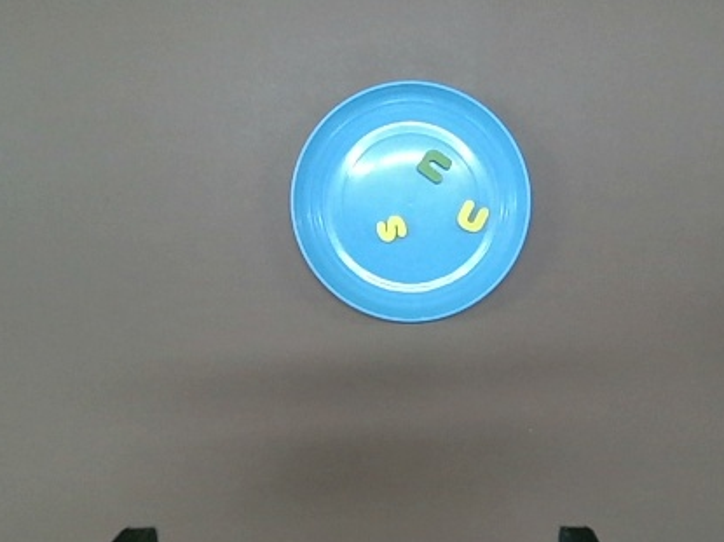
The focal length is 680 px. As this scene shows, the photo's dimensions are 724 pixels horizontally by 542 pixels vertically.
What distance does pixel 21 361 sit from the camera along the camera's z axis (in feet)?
1.998

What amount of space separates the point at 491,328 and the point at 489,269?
0.056 m

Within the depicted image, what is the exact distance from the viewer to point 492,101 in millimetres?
569

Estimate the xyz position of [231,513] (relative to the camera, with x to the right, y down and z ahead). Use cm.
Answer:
(-11.7, 21.9, 61.3)

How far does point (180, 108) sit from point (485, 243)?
28.2 cm

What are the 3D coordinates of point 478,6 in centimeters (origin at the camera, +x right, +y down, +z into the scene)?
(9.8, -22.1, 56.3)

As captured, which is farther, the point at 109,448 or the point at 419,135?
the point at 109,448

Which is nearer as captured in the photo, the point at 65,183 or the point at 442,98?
the point at 442,98

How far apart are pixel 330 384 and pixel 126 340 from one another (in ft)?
0.599

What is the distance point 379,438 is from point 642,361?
24.4 centimetres

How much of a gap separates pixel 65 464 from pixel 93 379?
0.084 m

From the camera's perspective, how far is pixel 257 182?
585mm

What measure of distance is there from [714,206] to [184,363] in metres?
0.482

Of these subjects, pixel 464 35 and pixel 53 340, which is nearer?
pixel 464 35

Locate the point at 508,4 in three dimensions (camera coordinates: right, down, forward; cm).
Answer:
(12.3, -22.3, 56.2)

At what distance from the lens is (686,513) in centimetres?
59.3

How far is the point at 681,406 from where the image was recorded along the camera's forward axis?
1.919 feet

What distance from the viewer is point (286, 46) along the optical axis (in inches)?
22.57

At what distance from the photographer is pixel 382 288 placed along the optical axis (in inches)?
22.77

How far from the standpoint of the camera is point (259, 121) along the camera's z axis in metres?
0.580

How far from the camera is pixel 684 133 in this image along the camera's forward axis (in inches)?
22.19
